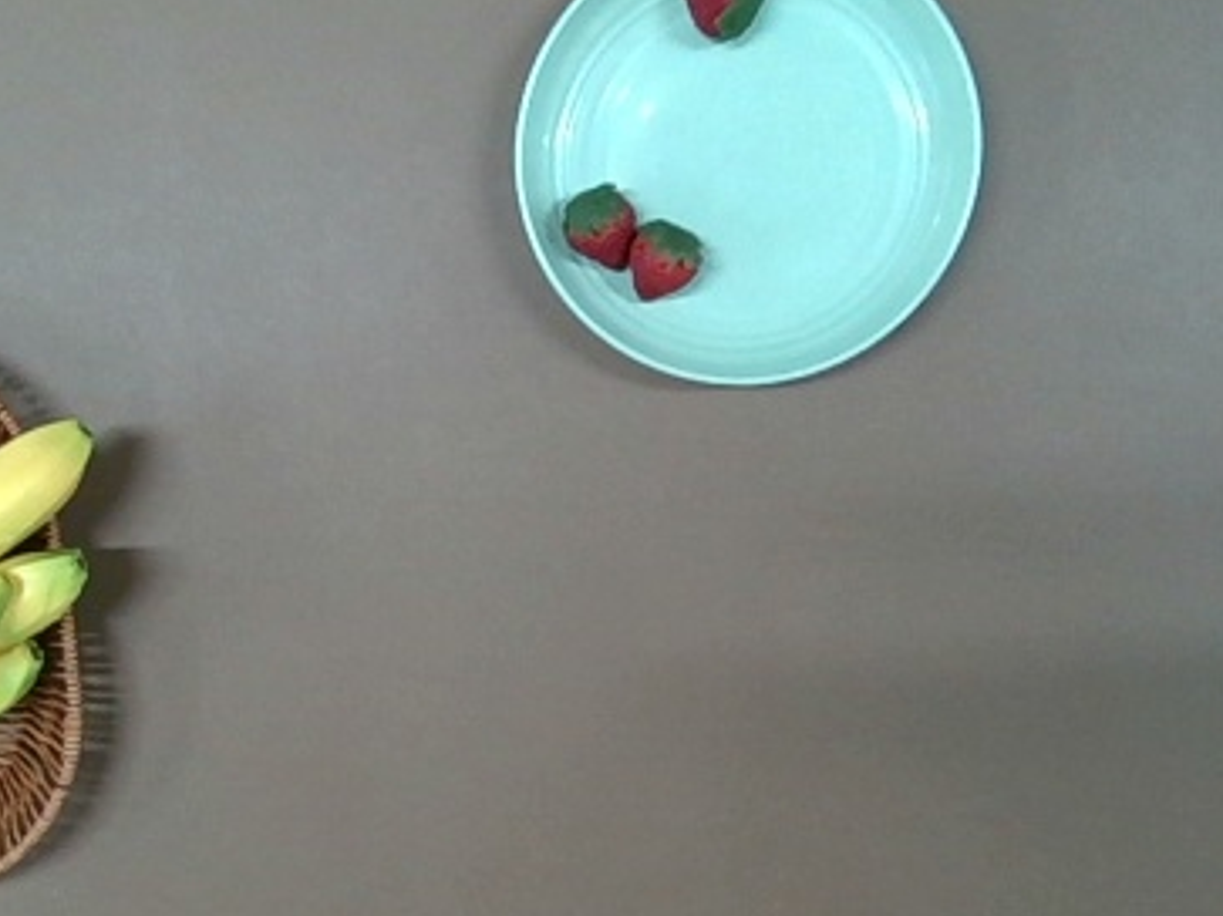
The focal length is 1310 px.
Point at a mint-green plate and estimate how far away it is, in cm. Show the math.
Location: (817, 143)
Endpoints: (517, 149), (982, 149)
Apparent size = 982 - 517 = 465 px
True size ≈ 19.8 cm
Depth = focal length * true size / apparent size = 1310 * 19.8 / 465 = 55.8 cm
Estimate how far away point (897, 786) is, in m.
0.613
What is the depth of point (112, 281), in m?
0.622
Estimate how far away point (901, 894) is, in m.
0.619
